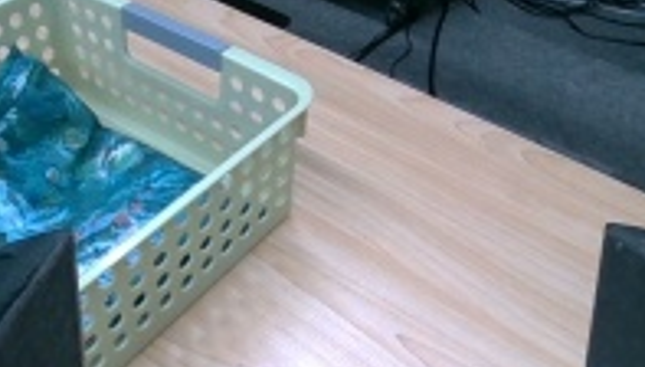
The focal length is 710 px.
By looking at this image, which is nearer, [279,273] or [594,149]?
[279,273]

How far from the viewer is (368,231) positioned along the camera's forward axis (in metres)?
0.41

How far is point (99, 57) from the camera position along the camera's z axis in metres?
0.45

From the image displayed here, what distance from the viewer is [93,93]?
0.47 m

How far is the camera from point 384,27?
183.7cm

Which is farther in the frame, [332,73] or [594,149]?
[594,149]

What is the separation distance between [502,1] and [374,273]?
66.13 inches

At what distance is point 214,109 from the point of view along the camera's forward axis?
1.342ft

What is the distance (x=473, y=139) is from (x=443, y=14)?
4.793ft

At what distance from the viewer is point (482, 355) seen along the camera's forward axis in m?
0.35

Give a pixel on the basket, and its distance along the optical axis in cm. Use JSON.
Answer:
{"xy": [234, 172], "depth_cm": 32.8}

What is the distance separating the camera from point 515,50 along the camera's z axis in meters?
1.75

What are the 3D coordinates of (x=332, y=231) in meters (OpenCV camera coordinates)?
(0.005, 0.027, 0.407)

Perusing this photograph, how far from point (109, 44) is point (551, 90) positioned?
136.9 centimetres

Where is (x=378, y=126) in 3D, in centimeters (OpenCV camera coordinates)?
(3.6, -3.7, 47.9)

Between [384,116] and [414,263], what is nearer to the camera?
[414,263]

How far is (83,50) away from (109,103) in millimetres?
37

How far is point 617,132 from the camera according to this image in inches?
60.60
